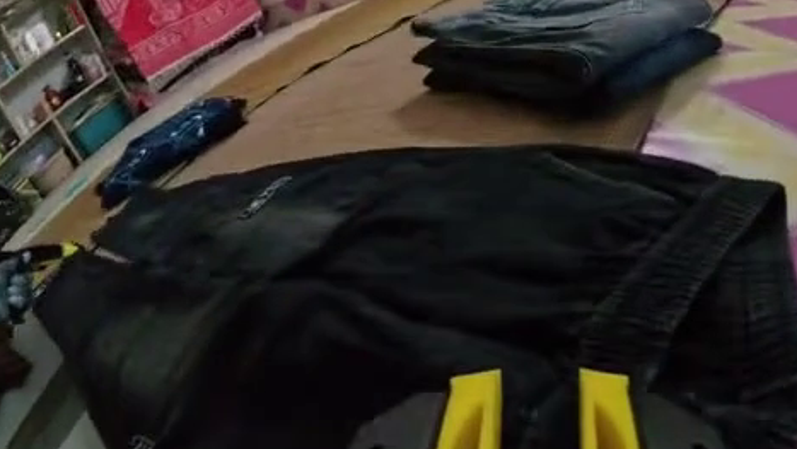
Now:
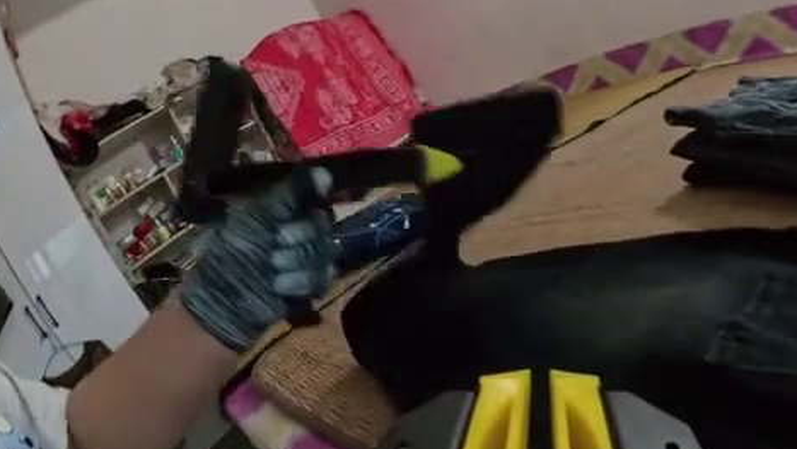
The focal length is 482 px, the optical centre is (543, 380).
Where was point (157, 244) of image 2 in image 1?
out of view
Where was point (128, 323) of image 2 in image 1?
out of view
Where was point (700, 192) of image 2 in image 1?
[437, 96]
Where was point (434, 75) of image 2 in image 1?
out of view
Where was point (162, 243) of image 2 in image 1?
out of view
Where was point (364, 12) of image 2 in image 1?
out of view
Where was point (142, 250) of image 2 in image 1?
out of view
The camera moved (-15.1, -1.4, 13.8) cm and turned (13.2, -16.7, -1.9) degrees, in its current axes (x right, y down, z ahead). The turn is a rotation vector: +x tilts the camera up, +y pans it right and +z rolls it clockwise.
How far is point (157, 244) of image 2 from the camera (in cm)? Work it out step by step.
Match in image 1: out of view, so can't triangulate
Estimated depth ≈ 219.1 cm
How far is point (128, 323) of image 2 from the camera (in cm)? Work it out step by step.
Match in image 1: out of view, so can't triangulate
Estimated depth ≈ 191.1 cm
